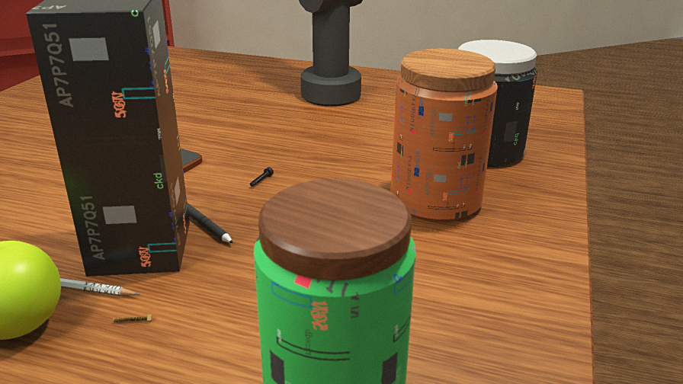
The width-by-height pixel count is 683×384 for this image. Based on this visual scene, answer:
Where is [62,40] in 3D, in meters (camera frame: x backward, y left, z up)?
(-0.417, 0.184, 0.100)

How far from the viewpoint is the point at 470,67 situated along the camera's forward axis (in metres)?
0.54

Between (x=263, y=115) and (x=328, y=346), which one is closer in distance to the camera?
(x=328, y=346)

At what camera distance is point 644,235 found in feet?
7.11

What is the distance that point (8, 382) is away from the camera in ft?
1.33

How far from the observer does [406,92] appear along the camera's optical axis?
0.54 meters

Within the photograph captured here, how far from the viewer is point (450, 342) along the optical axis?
17.46 inches

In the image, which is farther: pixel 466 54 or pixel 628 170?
pixel 628 170

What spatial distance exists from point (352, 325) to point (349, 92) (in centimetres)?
58.4

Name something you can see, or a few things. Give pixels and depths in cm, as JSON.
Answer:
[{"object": "jar", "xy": [443, 132], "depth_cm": 53.7}, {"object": "bolt", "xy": [134, 318], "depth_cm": 45.8}]

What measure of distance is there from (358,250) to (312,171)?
402mm

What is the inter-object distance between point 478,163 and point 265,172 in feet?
0.73

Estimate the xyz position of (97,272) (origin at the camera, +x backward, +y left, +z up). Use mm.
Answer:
(-506, 195, -64)

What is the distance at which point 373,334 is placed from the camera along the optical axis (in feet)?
0.97

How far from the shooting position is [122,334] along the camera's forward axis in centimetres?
44.8

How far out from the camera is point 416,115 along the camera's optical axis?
1.775ft

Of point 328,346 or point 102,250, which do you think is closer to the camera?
point 328,346

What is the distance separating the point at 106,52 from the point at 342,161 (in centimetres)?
32.2
